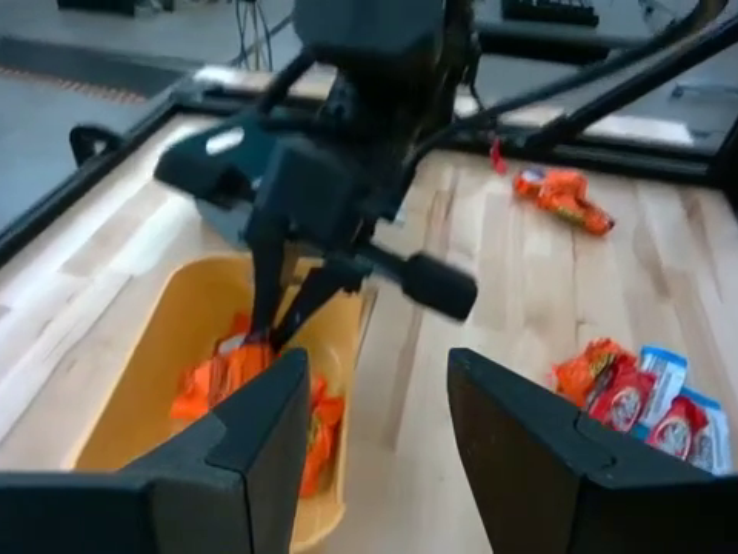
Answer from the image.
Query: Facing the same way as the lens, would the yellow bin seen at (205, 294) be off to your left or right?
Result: Left.
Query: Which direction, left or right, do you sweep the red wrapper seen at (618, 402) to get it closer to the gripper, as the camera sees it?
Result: Left.
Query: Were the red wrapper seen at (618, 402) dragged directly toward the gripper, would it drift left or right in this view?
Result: Left.
